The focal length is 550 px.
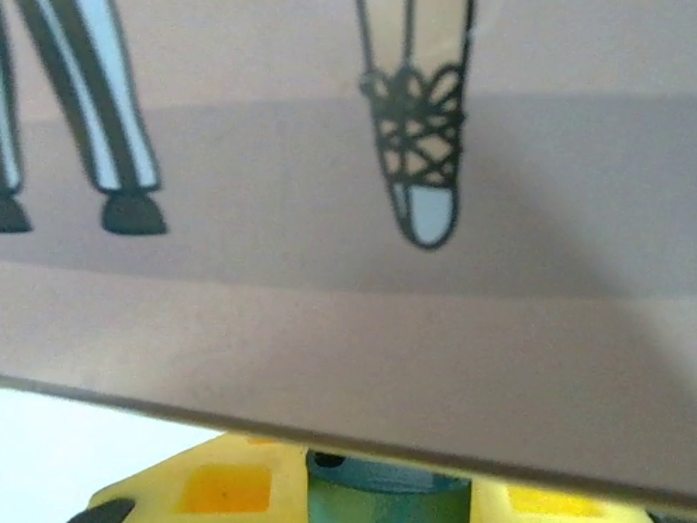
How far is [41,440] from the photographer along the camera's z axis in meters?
0.229

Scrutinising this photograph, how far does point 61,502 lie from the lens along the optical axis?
0.241 m

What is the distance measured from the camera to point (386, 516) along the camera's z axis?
0.204 ft

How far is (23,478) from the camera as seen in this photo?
24.5cm

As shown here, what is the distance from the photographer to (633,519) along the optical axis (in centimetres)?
5.9

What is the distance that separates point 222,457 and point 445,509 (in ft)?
0.100

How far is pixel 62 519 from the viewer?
245 mm

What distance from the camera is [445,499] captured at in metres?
0.064

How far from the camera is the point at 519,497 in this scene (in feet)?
0.214

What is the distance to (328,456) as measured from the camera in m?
0.073

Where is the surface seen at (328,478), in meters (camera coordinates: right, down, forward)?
(-0.002, 0.028, 0.072)

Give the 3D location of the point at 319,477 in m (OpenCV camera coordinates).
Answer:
(-0.004, 0.028, 0.072)

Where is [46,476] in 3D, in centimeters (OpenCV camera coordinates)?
(-12.5, 8.9, 23.7)
